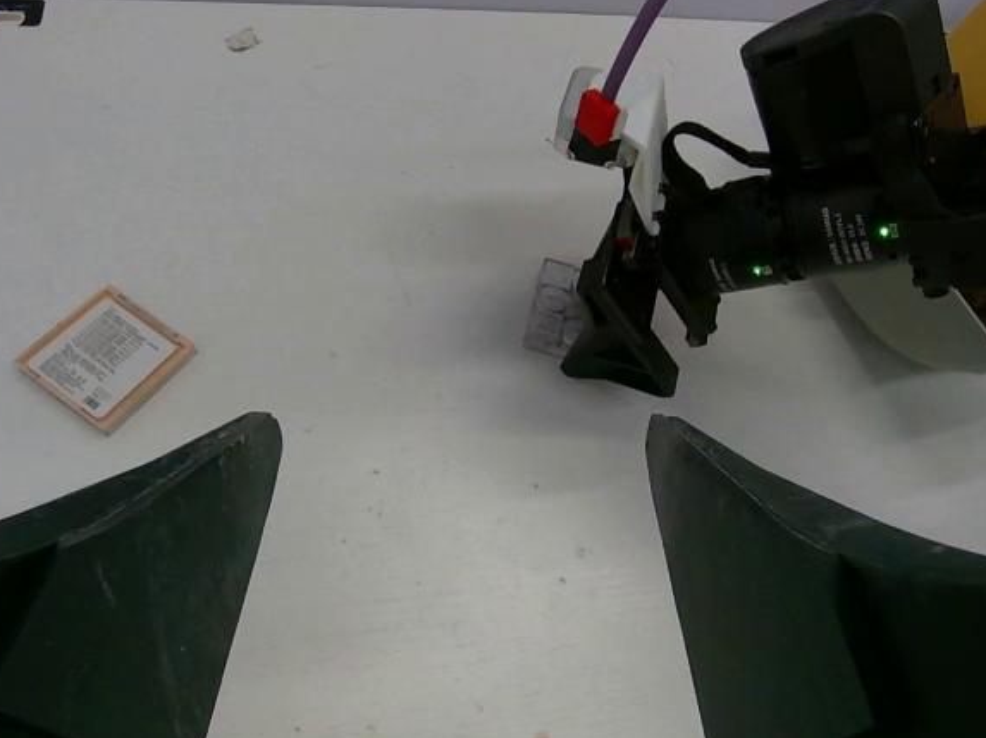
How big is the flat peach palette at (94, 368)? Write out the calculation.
True size ≈ 6.9 cm
Edges: (60, 401), (151, 314)
Apparent size = sqrt((151 - 60)^2 + (401 - 314)^2) = 126 px
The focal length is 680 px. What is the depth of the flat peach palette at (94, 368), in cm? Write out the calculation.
Depth = focal length * true size / apparent size = 680 * 6.9 / 126 = 37.2 cm
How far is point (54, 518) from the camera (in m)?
0.087
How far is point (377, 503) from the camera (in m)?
0.382
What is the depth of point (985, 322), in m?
0.452
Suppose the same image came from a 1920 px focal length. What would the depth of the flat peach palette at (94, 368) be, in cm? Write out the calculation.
Depth = focal length * true size / apparent size = 1920 * 6.9 / 126 = 105.1 cm
